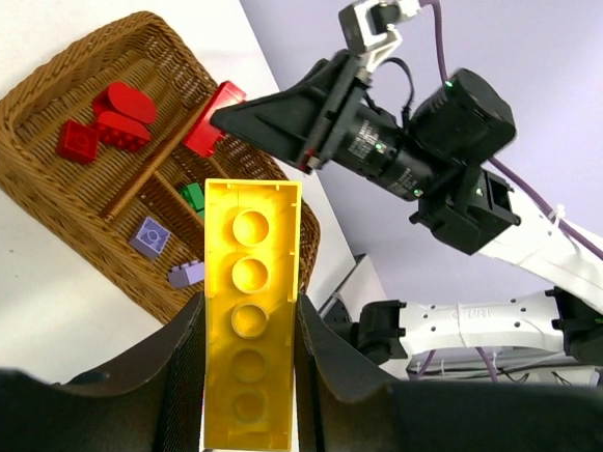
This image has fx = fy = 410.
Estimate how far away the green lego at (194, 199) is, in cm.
48.3
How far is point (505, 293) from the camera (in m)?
0.80
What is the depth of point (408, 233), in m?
0.84
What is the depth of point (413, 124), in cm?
33.7
